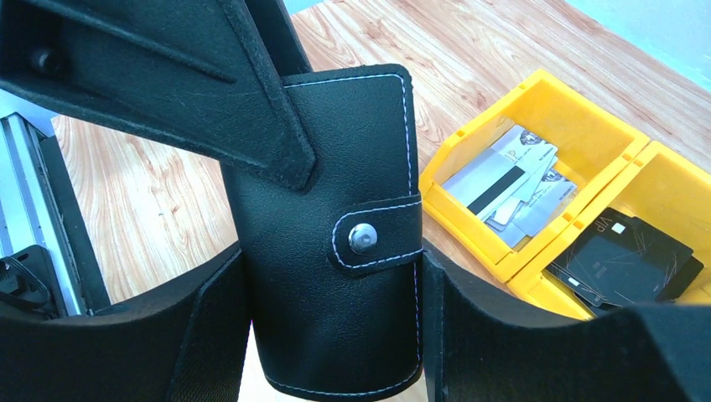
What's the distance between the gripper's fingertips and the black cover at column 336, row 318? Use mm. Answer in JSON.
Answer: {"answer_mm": 40}
